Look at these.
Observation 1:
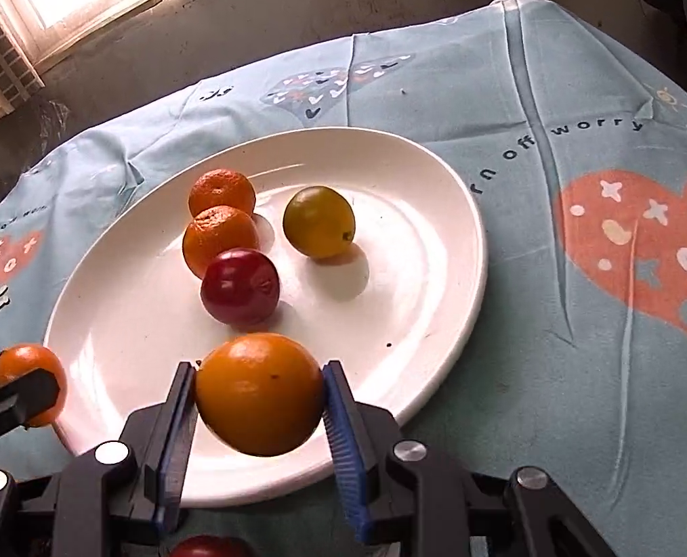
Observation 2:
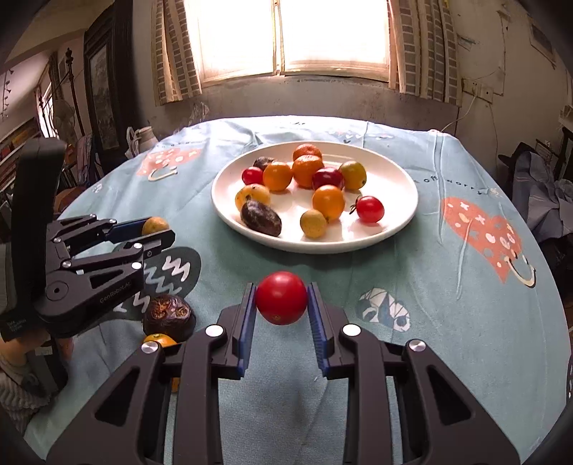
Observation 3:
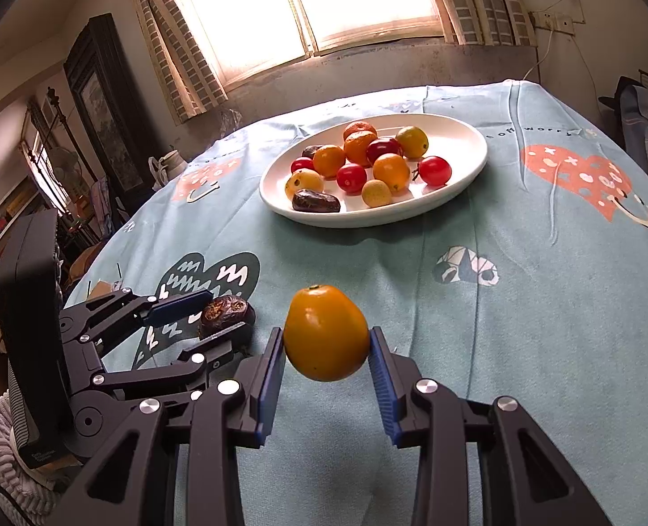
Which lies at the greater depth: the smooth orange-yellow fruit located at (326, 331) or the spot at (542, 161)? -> The spot at (542, 161)
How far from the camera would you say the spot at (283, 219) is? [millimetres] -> ~286 millimeters
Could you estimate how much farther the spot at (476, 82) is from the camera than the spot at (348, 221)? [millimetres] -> ~574 millimeters
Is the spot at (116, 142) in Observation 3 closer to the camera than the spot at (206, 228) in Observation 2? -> Nope
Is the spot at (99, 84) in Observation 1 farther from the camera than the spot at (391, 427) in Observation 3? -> Yep
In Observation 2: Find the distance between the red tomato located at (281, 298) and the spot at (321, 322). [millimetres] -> ~30 millimeters
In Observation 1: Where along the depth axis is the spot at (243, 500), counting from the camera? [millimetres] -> ~123 millimeters
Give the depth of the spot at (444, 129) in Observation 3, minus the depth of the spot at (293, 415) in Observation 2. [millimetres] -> 191 millimeters
